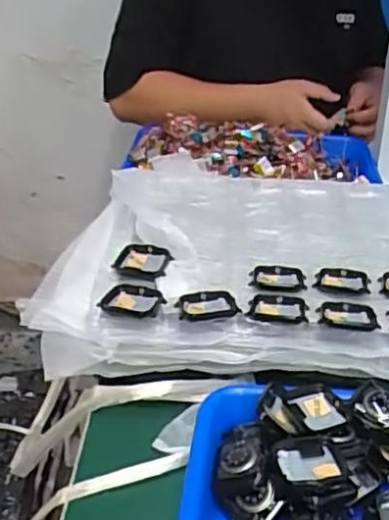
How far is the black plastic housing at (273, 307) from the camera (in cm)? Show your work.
Edges: (246, 314), (307, 318)
True size ≈ 5.0 cm
Apparent size = √((307 − 246)² + (318 − 314)²) = 61 px
Focal length ≈ 620 px
Distance from the camera = focal length × true size ÷ apparent size = 620 × 5.0 ÷ 61 = 50.8 cm
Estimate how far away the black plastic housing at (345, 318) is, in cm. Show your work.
Edges: (318, 312), (376, 318)
True size ≈ 4.7 cm
Apparent size = √((376 − 318)² + (318 − 312)²) = 58 px
Distance from the camera = focal length × true size ÷ apparent size = 620 × 4.7 ÷ 58 = 50.2 cm
